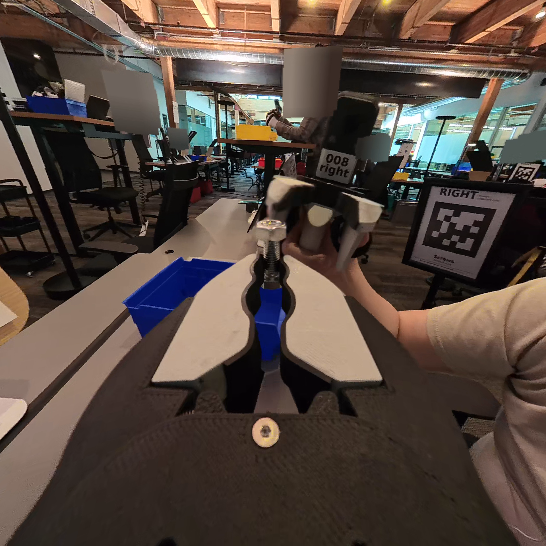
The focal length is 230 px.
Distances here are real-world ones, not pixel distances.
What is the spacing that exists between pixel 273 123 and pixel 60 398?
2.02m

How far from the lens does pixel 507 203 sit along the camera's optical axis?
615mm

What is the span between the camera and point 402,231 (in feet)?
12.19

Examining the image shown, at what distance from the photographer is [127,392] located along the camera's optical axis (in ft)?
0.20

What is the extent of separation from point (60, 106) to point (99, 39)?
5.11 metres

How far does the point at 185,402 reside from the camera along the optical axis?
60 mm

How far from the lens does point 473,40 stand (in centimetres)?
424.5

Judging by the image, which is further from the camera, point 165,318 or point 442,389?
point 442,389

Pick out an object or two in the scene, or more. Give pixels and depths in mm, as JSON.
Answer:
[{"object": "grey table", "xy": [59, 348], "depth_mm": 437}, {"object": "hex nut", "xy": [270, 232], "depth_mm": 121}, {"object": "threaded silver bolt", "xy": [271, 254], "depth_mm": 128}, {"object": "blue bin", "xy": [177, 283], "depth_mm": 578}]

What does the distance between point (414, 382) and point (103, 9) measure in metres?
6.09

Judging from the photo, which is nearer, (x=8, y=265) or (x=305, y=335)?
(x=305, y=335)

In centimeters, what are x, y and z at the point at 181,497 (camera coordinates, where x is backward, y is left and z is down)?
(-4.1, 1.7, 4.1)

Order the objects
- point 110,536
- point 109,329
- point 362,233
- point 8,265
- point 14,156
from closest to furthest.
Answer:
point 110,536 → point 362,233 → point 109,329 → point 8,265 → point 14,156

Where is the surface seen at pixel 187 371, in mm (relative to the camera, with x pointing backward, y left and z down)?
(-67, 25, 29)

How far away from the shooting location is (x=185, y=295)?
2.041 ft

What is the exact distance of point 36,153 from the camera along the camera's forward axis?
411.8 centimetres

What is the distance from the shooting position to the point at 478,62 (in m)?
4.60

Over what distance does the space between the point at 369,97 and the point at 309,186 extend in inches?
4.19
